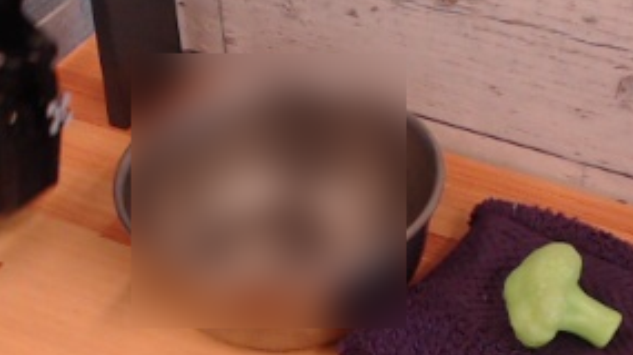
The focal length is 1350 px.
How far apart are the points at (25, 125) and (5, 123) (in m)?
0.009
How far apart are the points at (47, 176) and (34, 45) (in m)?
0.061
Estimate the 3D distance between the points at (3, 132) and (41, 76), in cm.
2.3
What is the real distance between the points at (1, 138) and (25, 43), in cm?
3.2
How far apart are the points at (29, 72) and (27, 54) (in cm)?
1.0
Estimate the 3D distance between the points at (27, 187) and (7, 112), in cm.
4.1
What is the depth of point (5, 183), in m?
0.452
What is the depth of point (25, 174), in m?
0.466
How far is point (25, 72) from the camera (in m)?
0.435
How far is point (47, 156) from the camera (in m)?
0.469
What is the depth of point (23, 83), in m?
0.435
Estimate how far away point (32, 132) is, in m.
0.447
